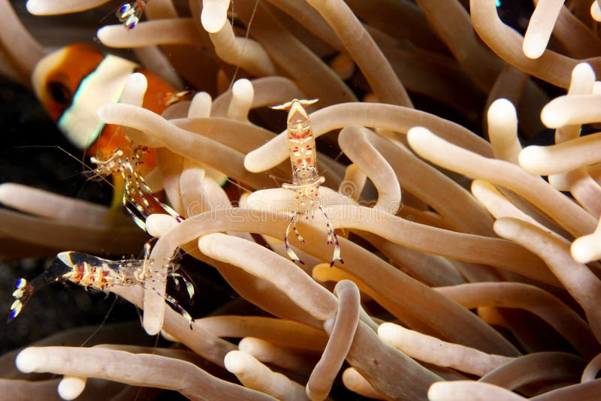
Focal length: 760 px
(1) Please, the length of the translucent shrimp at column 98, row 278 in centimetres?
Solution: 2.2 centimeters.
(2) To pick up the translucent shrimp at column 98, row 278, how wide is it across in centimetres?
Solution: 0.4 centimeters.
